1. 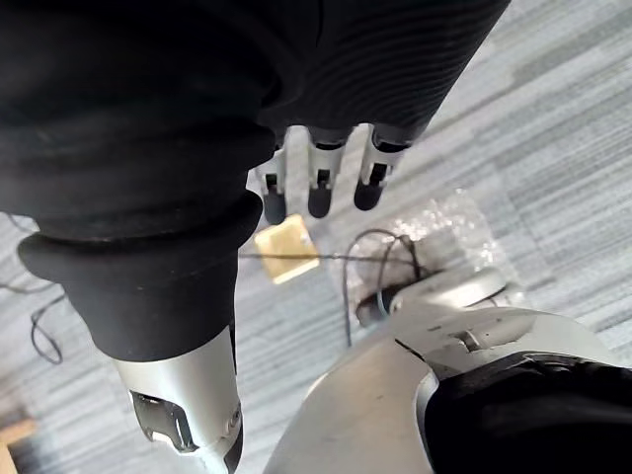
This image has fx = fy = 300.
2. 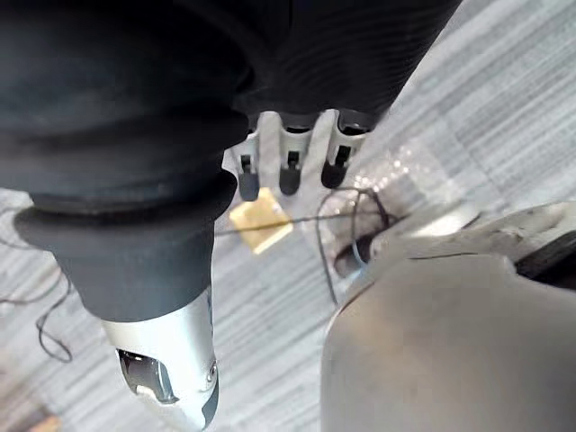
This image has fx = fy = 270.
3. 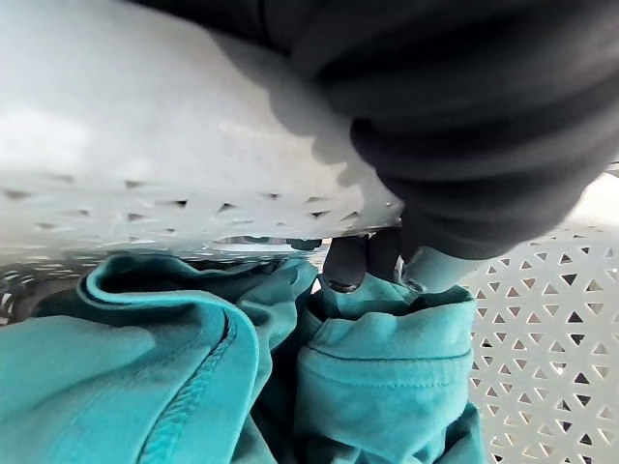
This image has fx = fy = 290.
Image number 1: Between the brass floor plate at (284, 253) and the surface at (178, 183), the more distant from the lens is the brass floor plate at (284, 253).
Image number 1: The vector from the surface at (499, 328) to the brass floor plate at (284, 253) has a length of 51.6 centimeters.
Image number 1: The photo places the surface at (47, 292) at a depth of 78.6 centimeters.
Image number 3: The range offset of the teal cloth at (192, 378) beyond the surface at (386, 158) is 3.3 centimeters.
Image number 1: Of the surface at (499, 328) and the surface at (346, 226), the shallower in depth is the surface at (499, 328).
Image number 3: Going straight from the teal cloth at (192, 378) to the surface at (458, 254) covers 9.0 centimeters.
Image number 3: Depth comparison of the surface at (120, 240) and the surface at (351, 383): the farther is the surface at (351, 383).
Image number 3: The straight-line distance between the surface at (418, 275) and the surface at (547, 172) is 5.3 centimeters.
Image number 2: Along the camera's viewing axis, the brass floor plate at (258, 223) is 64.9 centimeters out.
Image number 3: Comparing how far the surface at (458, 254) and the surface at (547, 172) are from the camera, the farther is the surface at (458, 254).
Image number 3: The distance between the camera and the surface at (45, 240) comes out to 8.9 centimeters.
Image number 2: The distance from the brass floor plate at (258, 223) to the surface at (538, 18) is 74.3 centimeters.
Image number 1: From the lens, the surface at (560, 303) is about 58.4 centimeters away.
